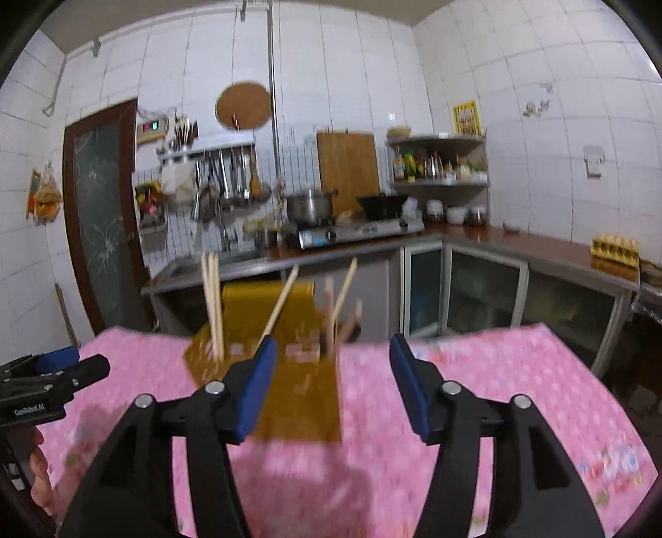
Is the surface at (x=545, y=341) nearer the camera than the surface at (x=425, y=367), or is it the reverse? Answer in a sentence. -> Between the surface at (x=545, y=341) and the surface at (x=425, y=367), the one that comes first in depth is the surface at (x=425, y=367).
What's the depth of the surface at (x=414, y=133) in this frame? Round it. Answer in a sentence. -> From the look of it, the surface at (x=414, y=133) is 1.8 m from the camera.
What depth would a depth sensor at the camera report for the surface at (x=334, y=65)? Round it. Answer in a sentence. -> Measured from the camera, the surface at (x=334, y=65) is 1.4 m away.
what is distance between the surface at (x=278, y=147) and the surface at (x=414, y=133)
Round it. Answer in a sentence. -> Going straight from the surface at (x=278, y=147) to the surface at (x=414, y=133) covers 1.1 m.
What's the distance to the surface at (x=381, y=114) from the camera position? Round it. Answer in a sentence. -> Along the camera's viewing axis, the surface at (x=381, y=114) is 1.6 m out.
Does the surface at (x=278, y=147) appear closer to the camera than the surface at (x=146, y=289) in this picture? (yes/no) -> No.
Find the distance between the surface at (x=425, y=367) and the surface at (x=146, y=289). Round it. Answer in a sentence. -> The real-world distance between the surface at (x=425, y=367) and the surface at (x=146, y=289) is approximately 1.1 m.
